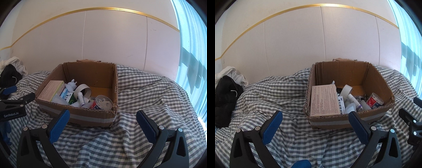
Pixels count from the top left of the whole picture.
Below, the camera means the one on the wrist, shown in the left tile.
Question: How far is the tape roll at <84, 90> from me, looking through this camera?
Answer: approximately 34.4 cm

Question: Could you work out the distance between the checked cloth at <149, 93> and the tape roll at <84, 90>?
Answer: approximately 29.5 cm

Question: Find which of point <98, 58> and the checked cloth at <149, 93> lies farther from the camera.
Answer: point <98, 58>

Question: Taking depth into account, what's the distance between point <135, 58> and the box at <90, 119>?
Answer: approximately 42.4 cm

Question: Give the depth of the box at <90, 119> relative to the camera.
Answer: approximately 20.7 cm

Question: Is point <135, 58> in front of point <170, 105>, as seen from the camera?
Answer: no

Question: Point <97, 59> closer than 59 cm to the lens?
Answer: yes

